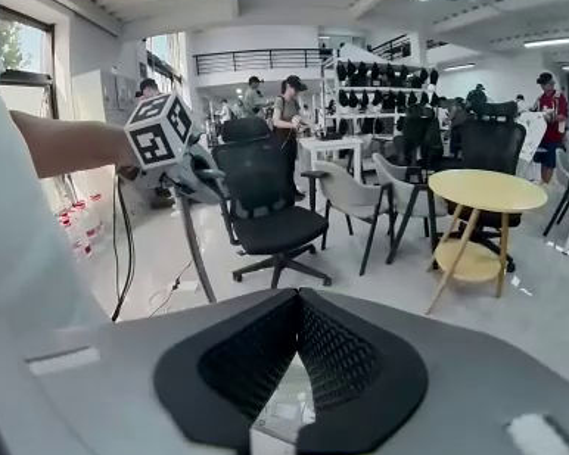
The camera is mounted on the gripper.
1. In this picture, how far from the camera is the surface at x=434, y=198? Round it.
about 4 feet
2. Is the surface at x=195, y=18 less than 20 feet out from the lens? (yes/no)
yes
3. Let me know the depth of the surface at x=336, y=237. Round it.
about 6 feet
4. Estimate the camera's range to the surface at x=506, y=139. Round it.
about 4 feet
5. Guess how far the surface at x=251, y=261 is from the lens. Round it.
about 6 feet
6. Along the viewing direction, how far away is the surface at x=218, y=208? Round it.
about 9 feet
